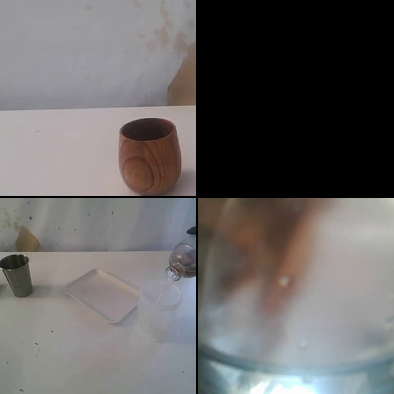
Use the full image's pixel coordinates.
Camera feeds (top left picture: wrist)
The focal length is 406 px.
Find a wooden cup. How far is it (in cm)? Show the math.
Location: (149, 156)
Edge pixels: (119, 157), (180, 157)
Span in pixels = 180 − 119 = 61 px
Real span ≈ 6.8 cm
Distance = focal length × real span / span in pixels = 406 × 6.8 / 61 = 45.3 cm
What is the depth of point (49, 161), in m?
0.564
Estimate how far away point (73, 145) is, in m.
0.605
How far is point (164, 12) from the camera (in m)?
0.683
